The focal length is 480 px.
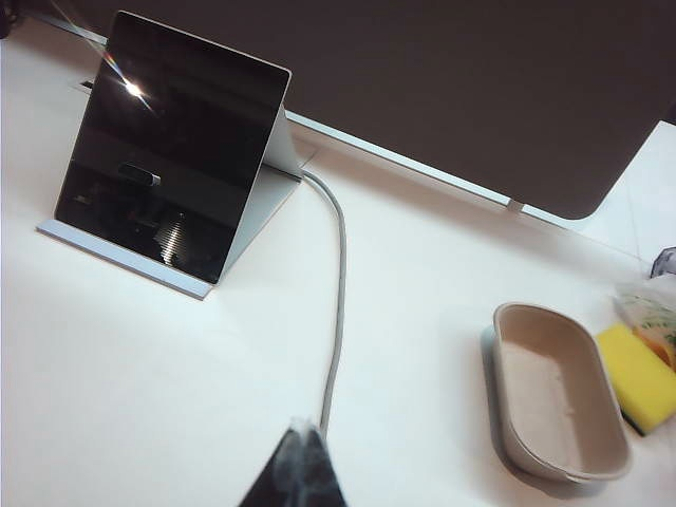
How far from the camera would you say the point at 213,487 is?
0.363m

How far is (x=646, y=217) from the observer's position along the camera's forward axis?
2.765 feet

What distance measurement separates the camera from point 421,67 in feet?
2.184

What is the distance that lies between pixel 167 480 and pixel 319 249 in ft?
0.994

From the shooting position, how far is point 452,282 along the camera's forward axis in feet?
1.957

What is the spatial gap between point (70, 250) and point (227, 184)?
0.176 m

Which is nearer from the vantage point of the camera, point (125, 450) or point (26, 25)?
point (125, 450)

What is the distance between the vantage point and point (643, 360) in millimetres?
510

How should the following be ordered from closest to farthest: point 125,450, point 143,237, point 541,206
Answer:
point 125,450, point 143,237, point 541,206

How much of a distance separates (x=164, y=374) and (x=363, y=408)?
180 millimetres

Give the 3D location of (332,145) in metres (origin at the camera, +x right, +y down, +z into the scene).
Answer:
(-0.019, -0.174, 0.784)

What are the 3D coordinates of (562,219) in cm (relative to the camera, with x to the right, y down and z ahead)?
(34.9, -5.2, 77.1)

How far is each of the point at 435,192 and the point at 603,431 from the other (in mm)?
410

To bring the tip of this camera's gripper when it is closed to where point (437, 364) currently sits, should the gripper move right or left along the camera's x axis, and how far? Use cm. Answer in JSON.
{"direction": "right", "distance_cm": 10.6}

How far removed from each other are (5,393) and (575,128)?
688mm

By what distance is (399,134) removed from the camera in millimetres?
740

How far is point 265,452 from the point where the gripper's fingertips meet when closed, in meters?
0.325

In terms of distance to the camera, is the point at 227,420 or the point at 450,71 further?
the point at 450,71

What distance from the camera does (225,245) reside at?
19.99 inches

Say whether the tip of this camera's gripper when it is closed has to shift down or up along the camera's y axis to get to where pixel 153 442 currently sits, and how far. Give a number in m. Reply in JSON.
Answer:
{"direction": "down", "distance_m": 0.111}

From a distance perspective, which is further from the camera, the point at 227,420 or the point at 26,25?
the point at 26,25

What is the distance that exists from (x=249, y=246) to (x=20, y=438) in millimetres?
285

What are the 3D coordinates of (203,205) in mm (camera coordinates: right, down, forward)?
(-149, -49, 508)

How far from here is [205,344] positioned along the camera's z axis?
45.3cm

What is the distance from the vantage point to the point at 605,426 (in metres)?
0.442

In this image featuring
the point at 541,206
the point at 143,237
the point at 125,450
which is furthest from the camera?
the point at 541,206

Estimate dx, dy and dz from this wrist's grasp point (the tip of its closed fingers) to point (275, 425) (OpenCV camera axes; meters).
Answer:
(-0.050, 0.110, 0.313)
